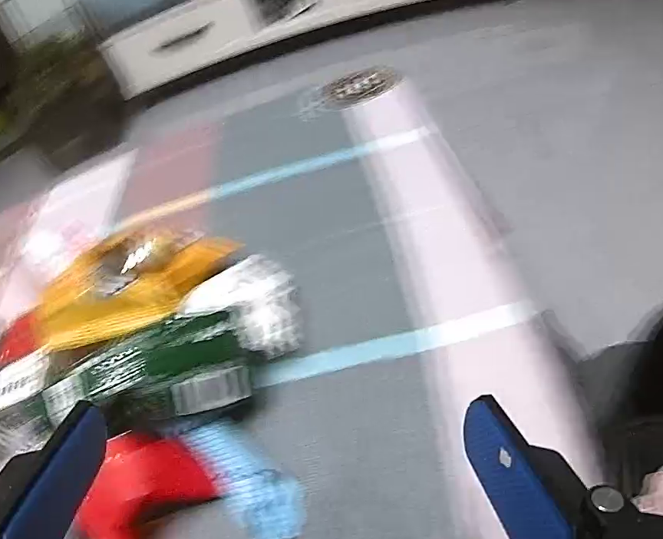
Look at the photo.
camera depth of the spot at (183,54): 1684 mm.
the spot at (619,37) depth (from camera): 1306 mm.
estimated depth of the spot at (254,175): 438 mm.
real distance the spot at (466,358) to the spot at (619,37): 1671 mm.
